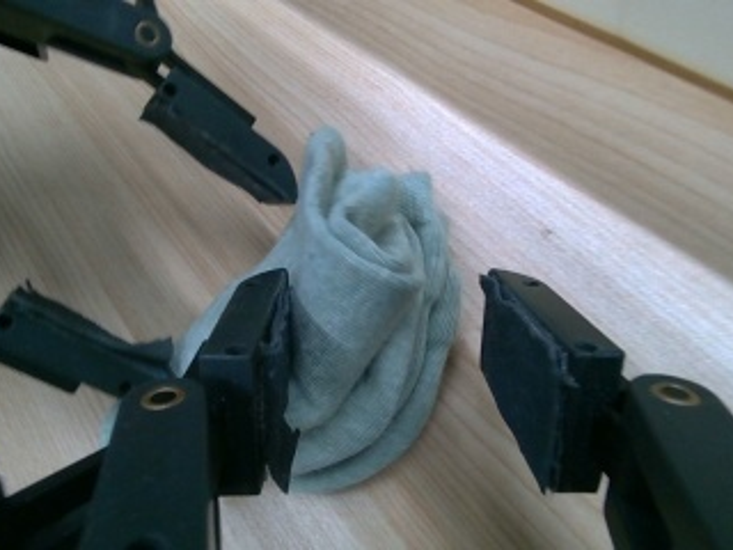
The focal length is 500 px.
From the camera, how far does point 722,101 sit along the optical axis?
134 mm

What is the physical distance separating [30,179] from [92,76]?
51mm

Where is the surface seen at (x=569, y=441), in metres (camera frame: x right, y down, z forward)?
(0.028, 0.023, 0.069)

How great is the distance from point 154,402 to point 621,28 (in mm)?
150

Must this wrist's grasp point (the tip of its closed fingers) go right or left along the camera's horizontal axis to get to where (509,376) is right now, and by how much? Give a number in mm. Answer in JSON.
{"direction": "right", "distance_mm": 20}

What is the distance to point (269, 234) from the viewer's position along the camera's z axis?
14.8 centimetres

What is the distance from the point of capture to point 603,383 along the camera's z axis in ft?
0.22

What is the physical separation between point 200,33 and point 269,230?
101 mm

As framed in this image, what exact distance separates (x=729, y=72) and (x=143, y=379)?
15.8 centimetres

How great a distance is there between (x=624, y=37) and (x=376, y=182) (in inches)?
4.02

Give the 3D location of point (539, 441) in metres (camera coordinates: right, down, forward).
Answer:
(0.025, 0.024, 0.074)

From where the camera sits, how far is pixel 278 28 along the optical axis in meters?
0.18

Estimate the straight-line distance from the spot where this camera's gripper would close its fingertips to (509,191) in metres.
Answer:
0.05

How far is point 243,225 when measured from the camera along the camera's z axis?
152mm

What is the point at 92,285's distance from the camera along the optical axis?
156 mm

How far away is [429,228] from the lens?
3.89 inches

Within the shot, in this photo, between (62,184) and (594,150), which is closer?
(594,150)

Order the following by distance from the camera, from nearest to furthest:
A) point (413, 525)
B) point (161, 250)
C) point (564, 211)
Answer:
point (413, 525)
point (564, 211)
point (161, 250)

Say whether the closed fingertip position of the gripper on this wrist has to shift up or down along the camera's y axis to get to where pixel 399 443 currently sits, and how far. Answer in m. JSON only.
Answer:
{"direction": "down", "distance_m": 0.031}

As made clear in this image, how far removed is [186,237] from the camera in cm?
15.5

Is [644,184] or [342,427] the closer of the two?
[342,427]

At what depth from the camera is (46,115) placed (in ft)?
0.64

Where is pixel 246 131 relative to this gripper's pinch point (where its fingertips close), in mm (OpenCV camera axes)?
(-32, -40, 2)

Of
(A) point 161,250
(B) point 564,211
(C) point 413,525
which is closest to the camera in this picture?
(C) point 413,525

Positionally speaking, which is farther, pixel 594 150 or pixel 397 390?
pixel 594 150

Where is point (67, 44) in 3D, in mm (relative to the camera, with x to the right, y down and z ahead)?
(-64, -49, 103)

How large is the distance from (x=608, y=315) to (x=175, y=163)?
0.14 metres
